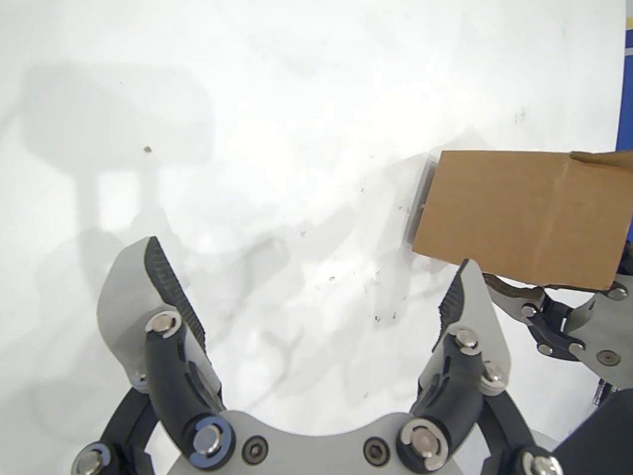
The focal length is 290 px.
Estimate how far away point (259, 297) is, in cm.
17.1
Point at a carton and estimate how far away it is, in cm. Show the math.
Position in the image: (522, 216)
Endpoints: (556, 152), (556, 287)
Size in pixels = 287 - 152 = 135 px
Physical size ≈ 7.8 cm
Distance = focal length * physical size / size in pixels = 290 * 7.8 / 135 = 16.8 cm
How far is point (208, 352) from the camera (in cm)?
16.2
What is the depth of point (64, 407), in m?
0.128
